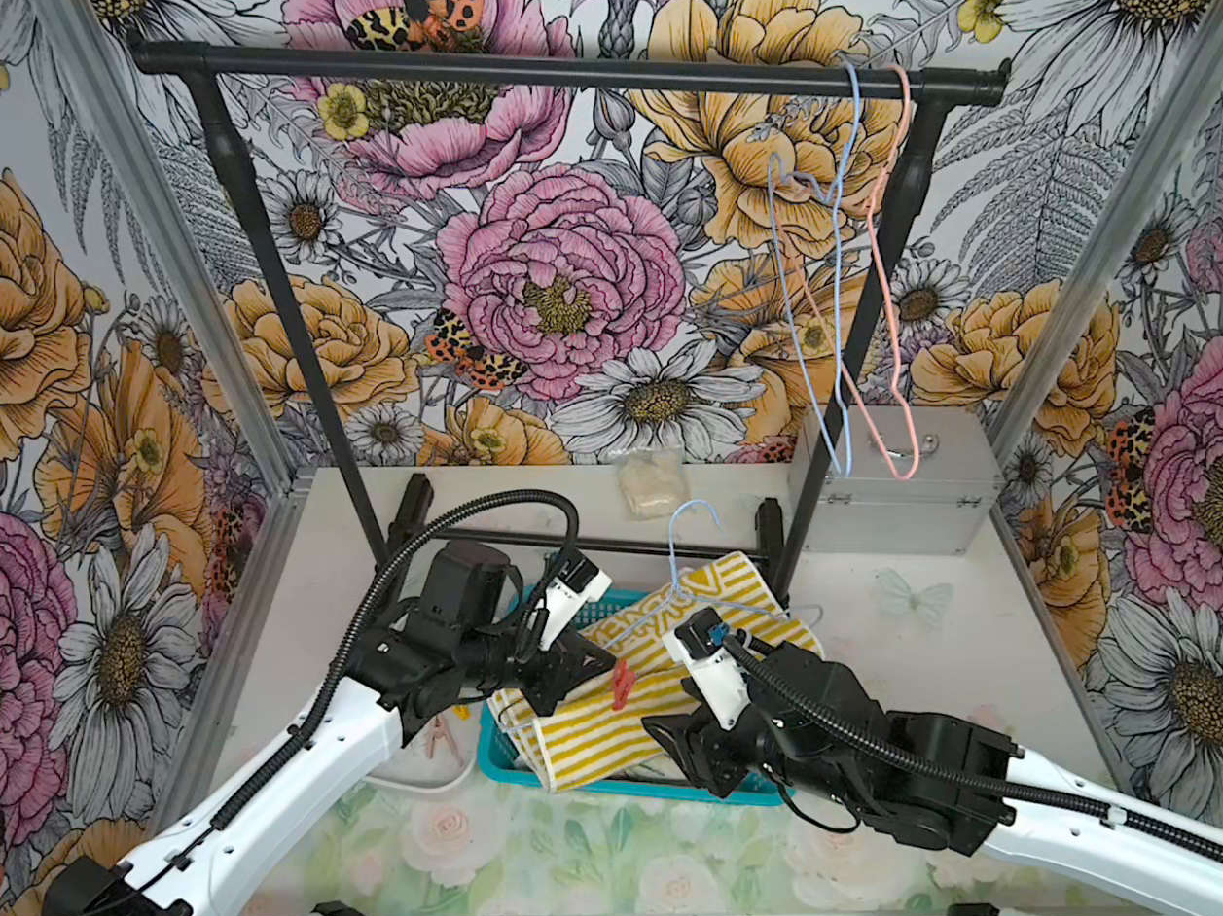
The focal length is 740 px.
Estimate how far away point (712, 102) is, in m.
0.851
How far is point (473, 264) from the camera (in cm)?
99.2
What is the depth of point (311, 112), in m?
0.851
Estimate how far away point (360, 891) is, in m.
0.819
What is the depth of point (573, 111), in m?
0.852
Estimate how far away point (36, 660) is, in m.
0.736
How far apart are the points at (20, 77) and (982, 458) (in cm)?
119.8
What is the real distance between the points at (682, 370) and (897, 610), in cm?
47.5
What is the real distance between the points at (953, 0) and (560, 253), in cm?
50.8
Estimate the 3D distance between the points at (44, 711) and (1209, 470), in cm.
126.3
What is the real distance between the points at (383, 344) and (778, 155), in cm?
59.7
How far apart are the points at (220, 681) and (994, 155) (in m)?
1.213
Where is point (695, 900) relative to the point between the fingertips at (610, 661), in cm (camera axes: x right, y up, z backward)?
9.4, -27.5, -6.3
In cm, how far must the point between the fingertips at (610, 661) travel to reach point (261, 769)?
36.1
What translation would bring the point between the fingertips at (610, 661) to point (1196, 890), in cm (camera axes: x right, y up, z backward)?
33.6, -7.7, 32.9
